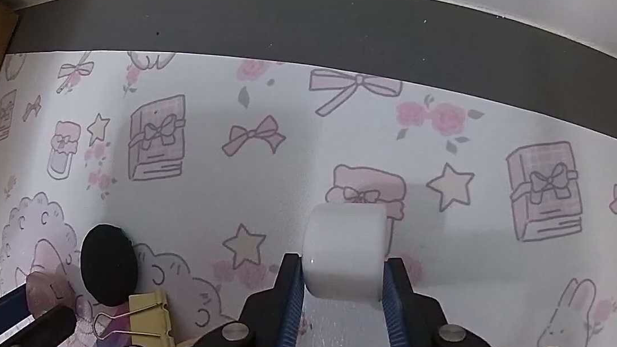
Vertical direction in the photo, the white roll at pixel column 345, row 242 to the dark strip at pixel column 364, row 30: up.
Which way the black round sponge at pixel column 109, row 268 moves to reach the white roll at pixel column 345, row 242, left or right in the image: right.
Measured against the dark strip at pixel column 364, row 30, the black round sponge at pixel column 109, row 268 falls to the left in the image.
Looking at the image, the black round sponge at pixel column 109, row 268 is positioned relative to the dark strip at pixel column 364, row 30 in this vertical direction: down.
